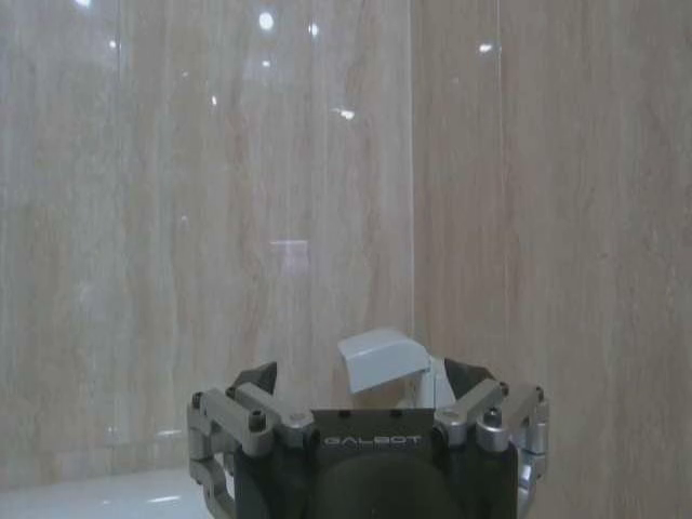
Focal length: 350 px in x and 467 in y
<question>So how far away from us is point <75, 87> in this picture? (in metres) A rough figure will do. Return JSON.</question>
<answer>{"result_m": 0.51}</answer>
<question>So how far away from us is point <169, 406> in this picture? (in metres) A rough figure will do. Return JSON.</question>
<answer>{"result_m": 0.51}</answer>
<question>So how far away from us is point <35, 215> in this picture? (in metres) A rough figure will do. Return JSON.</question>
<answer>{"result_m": 0.49}</answer>
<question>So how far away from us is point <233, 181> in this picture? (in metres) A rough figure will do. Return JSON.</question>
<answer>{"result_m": 0.55}</answer>
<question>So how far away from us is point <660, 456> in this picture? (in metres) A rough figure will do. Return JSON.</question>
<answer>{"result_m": 0.22}</answer>
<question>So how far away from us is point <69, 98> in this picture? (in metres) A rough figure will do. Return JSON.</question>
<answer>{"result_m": 0.51}</answer>
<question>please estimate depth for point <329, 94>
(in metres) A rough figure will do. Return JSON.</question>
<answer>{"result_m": 0.59}</answer>
